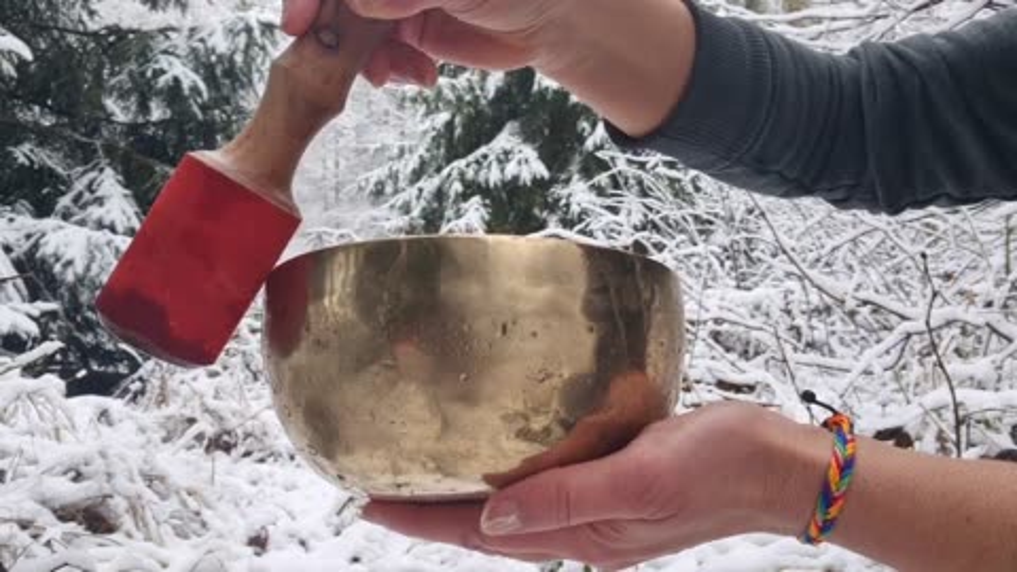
line length the brass singing bowl at (467,359) to the colorful braided bracelet at (833,473): 20.6cm
the bowl rim at (475,238) z distance from camera: 66.5cm
the brass singing bowl at (467,359) depth: 65.8cm
the colorful braided bracelet at (833,473) distance from viewpoint: 76.2cm
the spot at pixel (696,123) depth: 93.9cm
the spot at pixel (390,270) camera range: 66.5cm
